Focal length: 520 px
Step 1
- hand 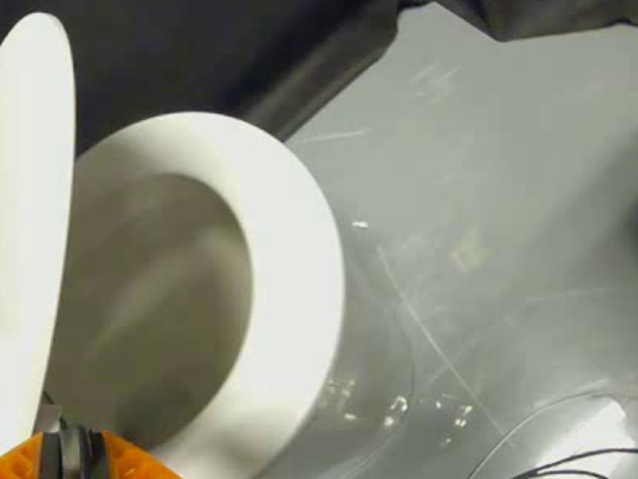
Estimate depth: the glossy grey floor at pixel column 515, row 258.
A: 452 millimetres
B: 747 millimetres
B: 747 millimetres
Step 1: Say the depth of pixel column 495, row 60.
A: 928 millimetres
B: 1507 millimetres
A: 928 millimetres
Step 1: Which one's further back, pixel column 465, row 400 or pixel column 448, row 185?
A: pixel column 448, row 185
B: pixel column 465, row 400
A: pixel column 448, row 185
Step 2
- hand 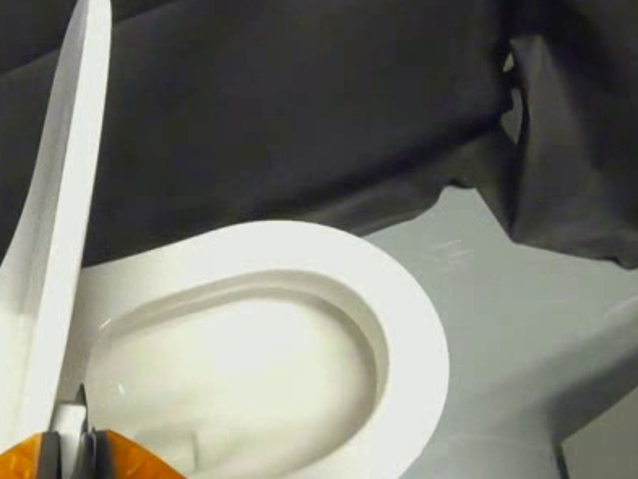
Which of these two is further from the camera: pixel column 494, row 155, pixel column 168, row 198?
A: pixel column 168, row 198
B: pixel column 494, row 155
B: pixel column 494, row 155
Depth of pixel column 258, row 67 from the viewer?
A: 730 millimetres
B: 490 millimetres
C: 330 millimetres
A: 730 millimetres
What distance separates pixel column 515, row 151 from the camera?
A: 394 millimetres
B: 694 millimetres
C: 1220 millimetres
C: 1220 millimetres
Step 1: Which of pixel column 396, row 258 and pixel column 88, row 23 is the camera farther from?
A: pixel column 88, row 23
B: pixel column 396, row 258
B: pixel column 396, row 258
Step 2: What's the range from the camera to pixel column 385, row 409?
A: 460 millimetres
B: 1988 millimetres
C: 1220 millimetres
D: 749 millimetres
A: 460 millimetres
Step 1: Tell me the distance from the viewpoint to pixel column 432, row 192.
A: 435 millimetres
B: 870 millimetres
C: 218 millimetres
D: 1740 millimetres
B: 870 millimetres
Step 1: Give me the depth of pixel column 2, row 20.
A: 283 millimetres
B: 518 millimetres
B: 518 millimetres
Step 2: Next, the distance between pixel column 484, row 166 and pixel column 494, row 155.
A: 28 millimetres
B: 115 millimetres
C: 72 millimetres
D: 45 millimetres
D: 45 millimetres
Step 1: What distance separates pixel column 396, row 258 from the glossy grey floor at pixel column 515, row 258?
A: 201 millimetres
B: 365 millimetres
A: 201 millimetres
